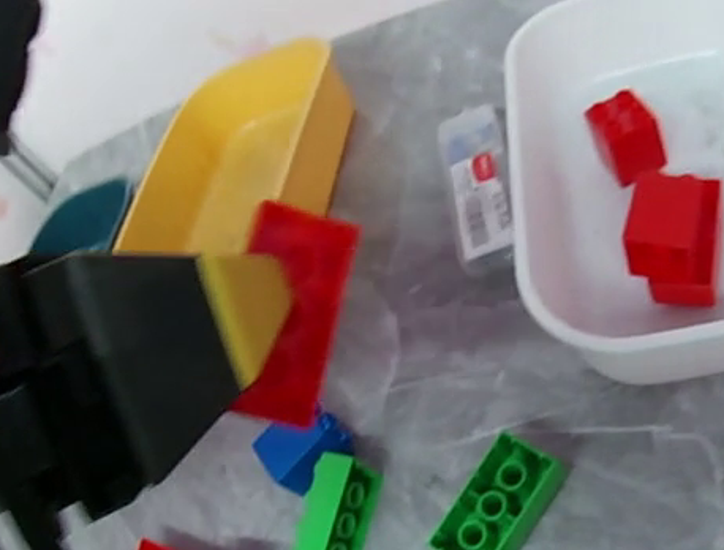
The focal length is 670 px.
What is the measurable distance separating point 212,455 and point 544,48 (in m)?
0.327

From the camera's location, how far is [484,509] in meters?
0.279

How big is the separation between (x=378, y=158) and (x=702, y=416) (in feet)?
0.964

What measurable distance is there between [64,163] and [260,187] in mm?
470

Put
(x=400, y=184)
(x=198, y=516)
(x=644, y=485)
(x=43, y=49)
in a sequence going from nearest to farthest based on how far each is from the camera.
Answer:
(x=644, y=485)
(x=198, y=516)
(x=400, y=184)
(x=43, y=49)

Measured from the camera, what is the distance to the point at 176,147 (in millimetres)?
543

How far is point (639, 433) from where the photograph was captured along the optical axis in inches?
10.98

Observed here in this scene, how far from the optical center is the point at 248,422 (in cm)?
40.7

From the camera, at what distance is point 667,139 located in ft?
1.162

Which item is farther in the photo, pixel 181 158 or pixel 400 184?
pixel 181 158

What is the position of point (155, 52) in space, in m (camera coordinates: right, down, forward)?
(-0.232, -0.238, 0.668)

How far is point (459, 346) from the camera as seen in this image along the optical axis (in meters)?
0.356

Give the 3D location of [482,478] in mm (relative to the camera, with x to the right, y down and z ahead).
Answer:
(53, 91, 288)

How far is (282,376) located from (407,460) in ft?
0.522

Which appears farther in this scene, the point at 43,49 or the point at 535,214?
the point at 43,49

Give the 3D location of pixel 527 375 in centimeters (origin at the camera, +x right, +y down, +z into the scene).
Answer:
(8.2, 5.0, 32.6)

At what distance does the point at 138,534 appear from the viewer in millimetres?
407

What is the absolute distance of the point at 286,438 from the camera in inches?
13.48

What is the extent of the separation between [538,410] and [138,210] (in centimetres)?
34.3

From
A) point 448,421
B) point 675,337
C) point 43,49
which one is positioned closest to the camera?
point 675,337

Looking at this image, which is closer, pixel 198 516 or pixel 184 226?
pixel 198 516

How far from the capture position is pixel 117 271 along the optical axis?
5.87 inches

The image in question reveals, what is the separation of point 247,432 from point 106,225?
29.8 centimetres
